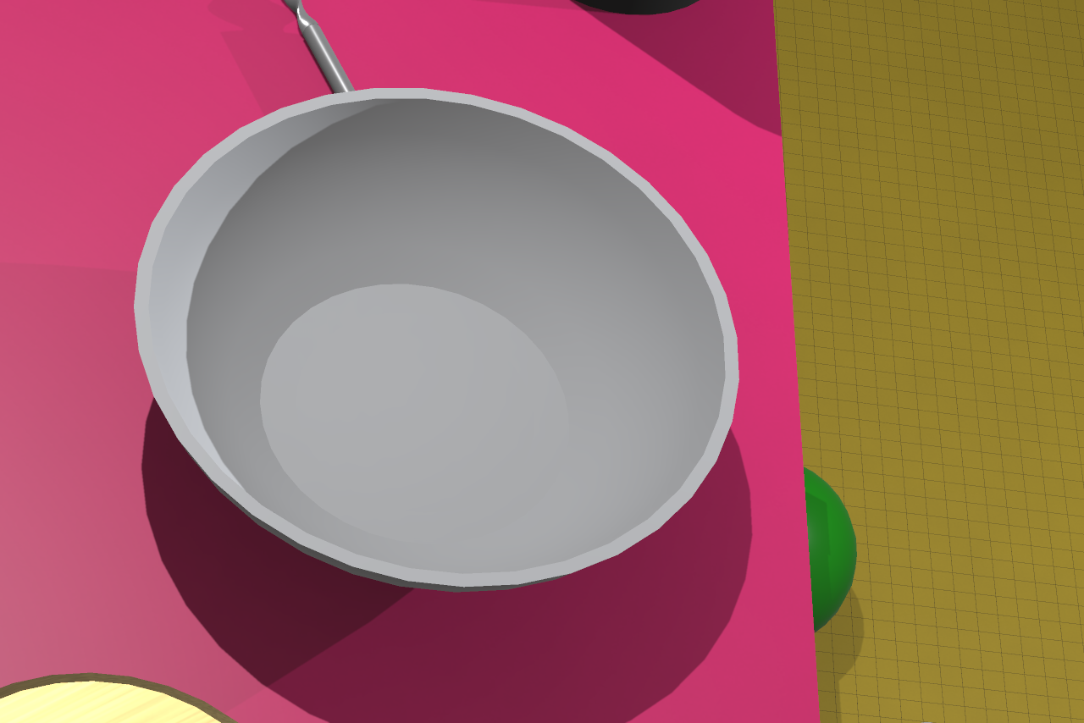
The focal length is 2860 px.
Input: I want to know how far the spot at (x=152, y=51) is from the spot at (x=643, y=367). In centimeters, please.
Output: 14
Input: I want to know how far the bowl at (x=435, y=339) is from the spot at (x=342, y=653). In centimeters, please.
Output: 8
Input: I want to know how far the spot at (x=821, y=584) is from the spot at (x=836, y=524). In centimeters, please.
Output: 2
Input: I want to know how far the spot at (x=929, y=532) is from the spot at (x=135, y=178). In centimeters, please.
Output: 55
Input: Out of the spot at (x=821, y=584) and the bowl at (x=435, y=339), which is closer in?
Output: bowl at (x=435, y=339)
Input: Which sits closer to the camera, the spot at (x=929, y=532) or the spot at (x=643, y=367), in this frame?
Output: spot at (x=643, y=367)
